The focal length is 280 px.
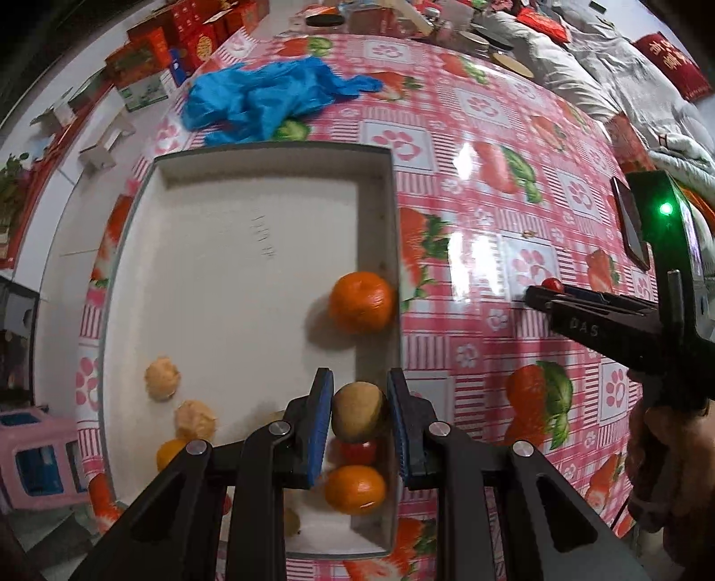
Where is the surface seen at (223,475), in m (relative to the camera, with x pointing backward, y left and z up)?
(-0.063, 0.041, -0.051)

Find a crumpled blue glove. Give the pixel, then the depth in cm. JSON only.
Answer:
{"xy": [267, 98], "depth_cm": 20.0}

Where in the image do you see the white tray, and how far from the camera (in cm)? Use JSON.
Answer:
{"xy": [389, 224], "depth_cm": 19.0}

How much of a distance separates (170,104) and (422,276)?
31.9 centimetres

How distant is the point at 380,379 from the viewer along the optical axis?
181 mm

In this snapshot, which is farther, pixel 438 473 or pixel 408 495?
pixel 408 495

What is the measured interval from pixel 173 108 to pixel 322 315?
0.943ft

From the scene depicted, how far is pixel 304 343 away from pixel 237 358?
0.159ft

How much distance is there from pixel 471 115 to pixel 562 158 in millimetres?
151

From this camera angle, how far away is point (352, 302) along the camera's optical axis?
15.8 centimetres

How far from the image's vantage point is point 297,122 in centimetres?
23.5

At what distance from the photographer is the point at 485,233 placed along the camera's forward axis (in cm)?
22.2

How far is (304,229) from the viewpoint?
20.1 centimetres

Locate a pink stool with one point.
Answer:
(35,465)

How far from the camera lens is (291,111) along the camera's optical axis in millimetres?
226

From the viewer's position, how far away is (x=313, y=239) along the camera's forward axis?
0.200 meters

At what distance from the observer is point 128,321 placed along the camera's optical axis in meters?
0.164

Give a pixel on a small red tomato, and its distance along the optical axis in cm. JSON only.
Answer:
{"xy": [358, 451], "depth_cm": 15.4}

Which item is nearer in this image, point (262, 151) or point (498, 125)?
point (262, 151)

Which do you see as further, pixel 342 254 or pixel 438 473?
pixel 342 254

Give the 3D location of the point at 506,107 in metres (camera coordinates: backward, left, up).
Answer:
(-0.288, -0.216, 0.293)

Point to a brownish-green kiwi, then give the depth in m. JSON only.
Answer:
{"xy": [358, 413], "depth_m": 0.103}
